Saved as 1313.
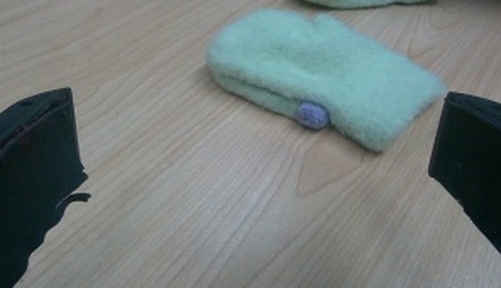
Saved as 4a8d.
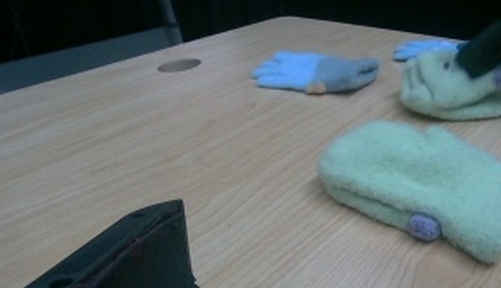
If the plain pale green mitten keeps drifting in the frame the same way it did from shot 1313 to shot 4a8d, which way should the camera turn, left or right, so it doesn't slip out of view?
Right.
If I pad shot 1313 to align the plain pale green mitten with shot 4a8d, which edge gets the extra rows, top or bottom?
Top.
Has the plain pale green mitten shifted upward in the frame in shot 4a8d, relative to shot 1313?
No.
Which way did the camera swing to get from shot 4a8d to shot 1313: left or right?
Right.
